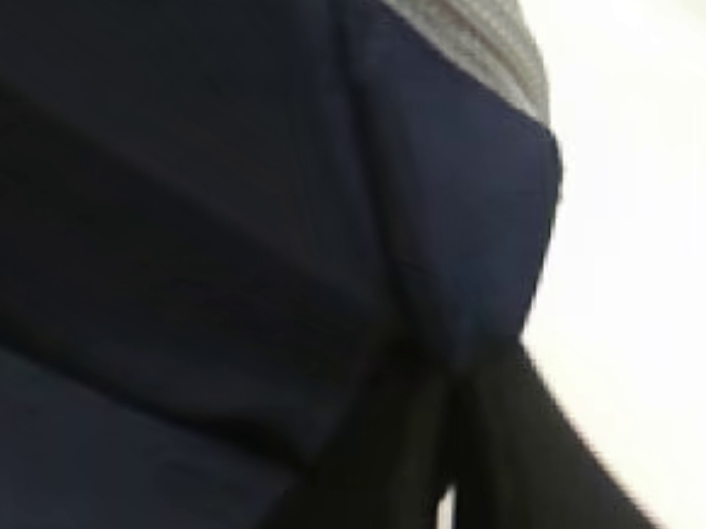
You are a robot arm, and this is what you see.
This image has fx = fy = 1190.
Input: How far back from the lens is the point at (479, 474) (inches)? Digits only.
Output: 4
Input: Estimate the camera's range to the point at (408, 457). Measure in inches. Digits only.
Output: 4
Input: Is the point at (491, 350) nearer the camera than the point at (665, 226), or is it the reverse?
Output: point at (491, 350)
